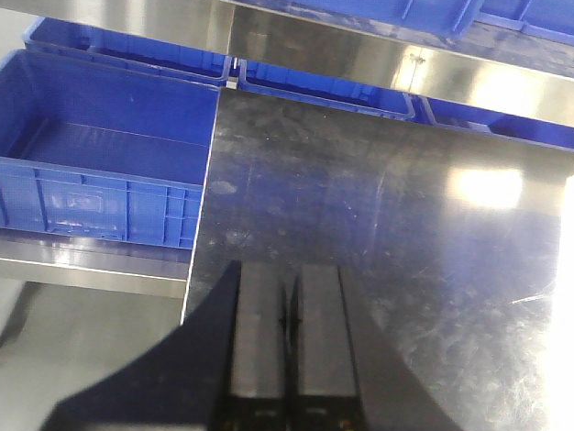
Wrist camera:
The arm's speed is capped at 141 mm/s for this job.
Between the spot at pixel <408, 147> and the spot at pixel <425, 336>, how far is it?
Answer: 0.235m.
Which sits further from the lens, the blue bin seen at <94, 151> or the spot at pixel <98, 274>?
Answer: The blue bin seen at <94, 151>.
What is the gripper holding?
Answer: The gripper doesn't appear to be holding anything.
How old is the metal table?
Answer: Can't tell from the photo
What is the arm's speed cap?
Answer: The arm's speed is capped at 141 mm/s.
how far is the spot at pixel <119, 335> from the blue bin seen at <94, 151> in real life
Answer: 0.441m.
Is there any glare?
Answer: Yes, bright reflections on the right
